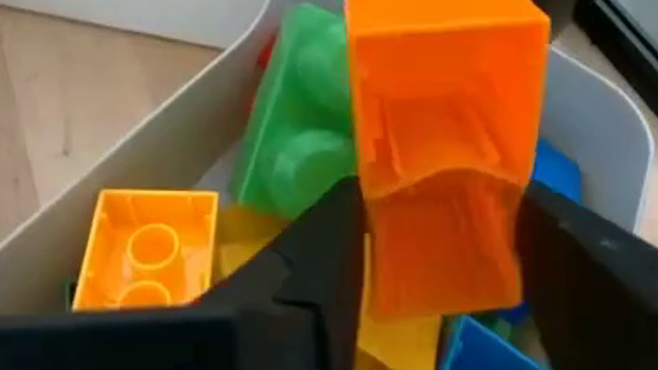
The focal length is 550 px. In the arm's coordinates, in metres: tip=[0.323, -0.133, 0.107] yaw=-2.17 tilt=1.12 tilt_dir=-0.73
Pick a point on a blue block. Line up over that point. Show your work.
Blue block: pixel (488, 360)
Where the gripper would land: (446, 200)
Offset right in the image ≈ 0.022 m
Offset up in the image ≈ -0.018 m
Image right, in the arm's axes = (cos(yaw), sin(yaw)) = (cos(-2.17), sin(-2.17)) = (-0.564, -0.826)
Image up, in the arm's axes = (-sin(yaw), cos(yaw)) = (0.826, -0.564)
Move = offset right × image right + offset up × image up = 0.022 × (-0.564, -0.826) + (-0.018) × (0.826, -0.564) = (-0.027, -0.008) m
Target = tip + move = (0.323, -0.133) + (-0.027, -0.008) = (0.296, -0.141) m
Distance to move = √((-0.027)² + (-0.008)²) = 0.028 m
Lined up before the move (within 0.02 m)? 0.028 ≥ 0.02, so no
